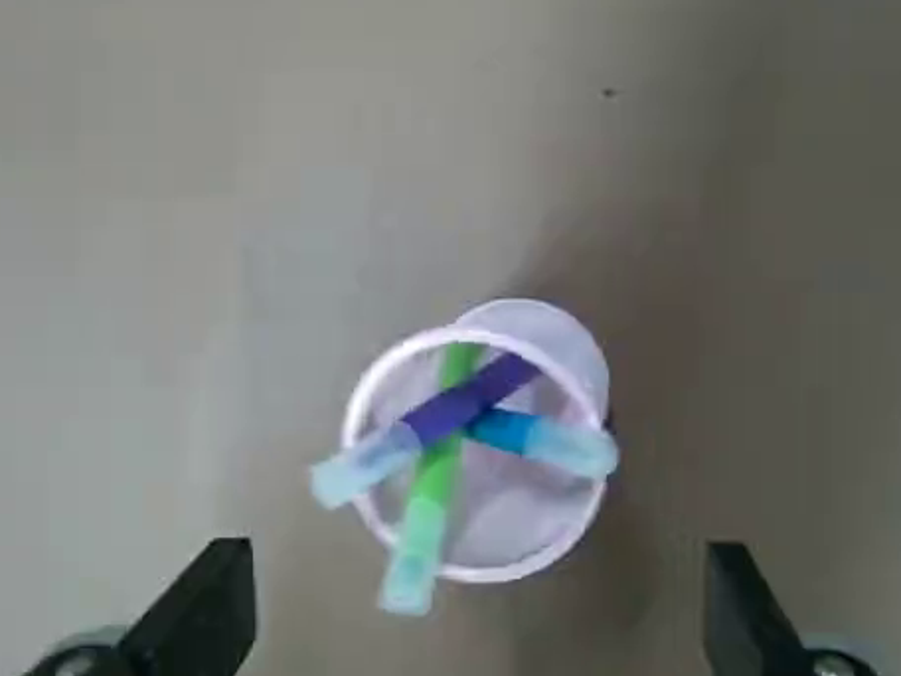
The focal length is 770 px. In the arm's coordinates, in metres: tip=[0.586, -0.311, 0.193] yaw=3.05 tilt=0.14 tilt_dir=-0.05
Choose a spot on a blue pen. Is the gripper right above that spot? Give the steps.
Blue pen: pixel (585, 451)
Going straight down, the gripper lands at: (549, 412)
Offset right in the picture ≈ 0.014 m
Offset up in the picture ≈ -0.010 m
Picture right, in the arm's axes = (cos(yaw), sin(yaw)) = (cos(3.05), sin(3.05)) = (-0.996, 0.091)
Picture up, in the arm's axes = (-sin(yaw), cos(yaw)) = (-0.091, -0.996)
Move = offset right × picture right + offset up × picture up = 0.014 × (-0.996, 0.091) + (-0.010) × (-0.091, -0.996) = (-0.013, 0.011) m
Goal = tip + move = (0.586, -0.311) + (-0.013, 0.011) = (0.573, -0.300) m
Length of the move = √((-0.013)² + 0.011²) = 0.017 m
Lined up (within 0.02 m)? 0.017 < 0.02, so yes
